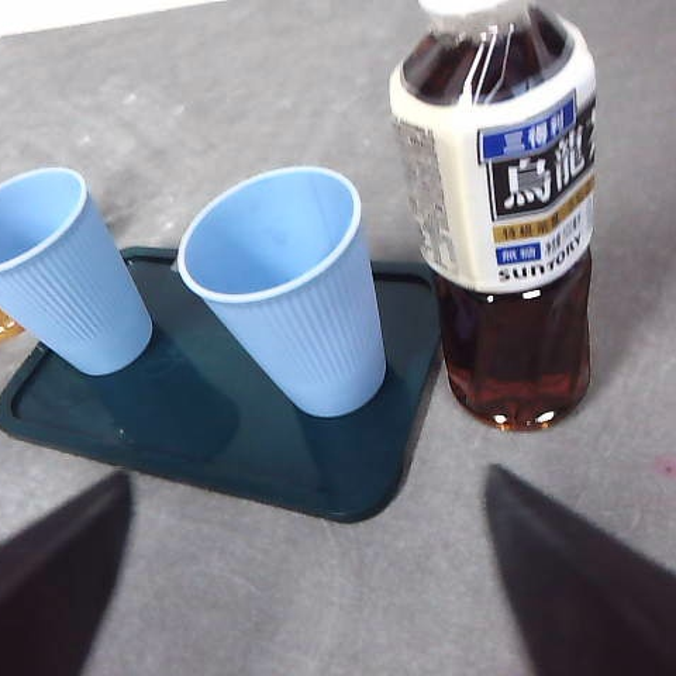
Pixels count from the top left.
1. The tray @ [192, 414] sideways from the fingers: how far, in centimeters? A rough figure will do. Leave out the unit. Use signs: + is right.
-6
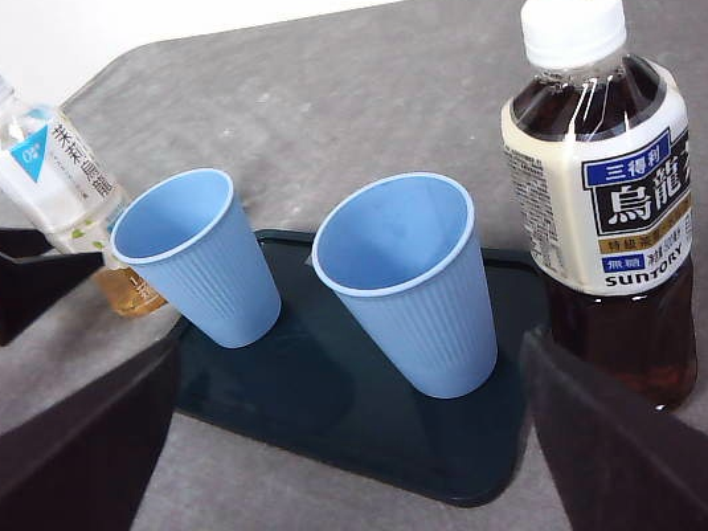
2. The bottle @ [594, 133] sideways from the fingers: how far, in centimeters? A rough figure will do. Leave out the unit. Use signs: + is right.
8
